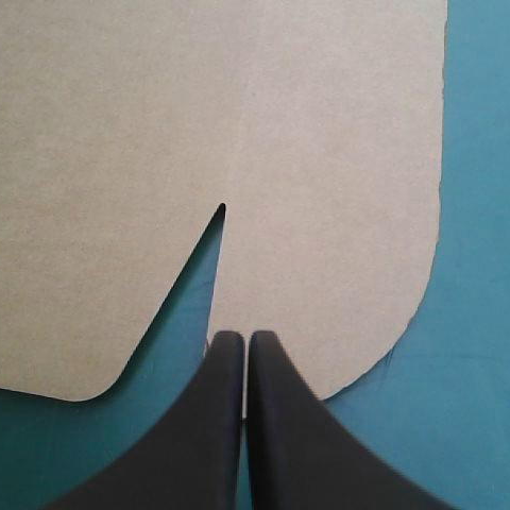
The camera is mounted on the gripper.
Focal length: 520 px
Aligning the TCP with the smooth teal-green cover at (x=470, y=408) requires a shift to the right.
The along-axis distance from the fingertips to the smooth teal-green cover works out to 0.07 meters.
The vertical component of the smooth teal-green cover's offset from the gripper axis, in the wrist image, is 0.07 meters down.
